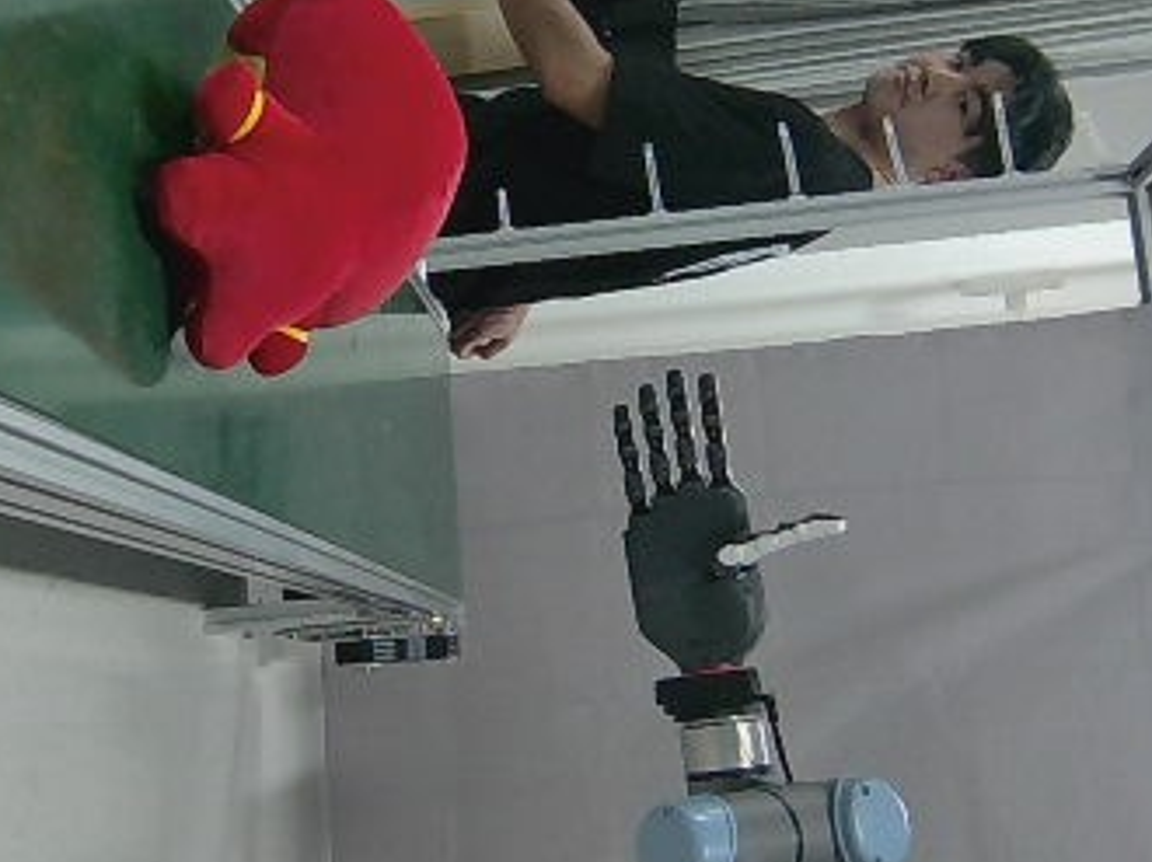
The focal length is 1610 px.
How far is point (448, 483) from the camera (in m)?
1.490
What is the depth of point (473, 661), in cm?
175.8
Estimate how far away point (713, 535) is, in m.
1.405
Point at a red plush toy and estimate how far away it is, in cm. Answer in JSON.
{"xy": [312, 204], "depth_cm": 66.0}
